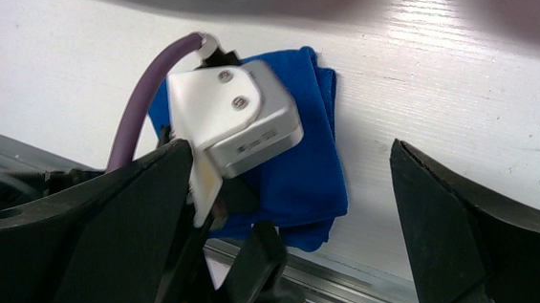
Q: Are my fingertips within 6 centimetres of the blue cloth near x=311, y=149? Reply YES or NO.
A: NO
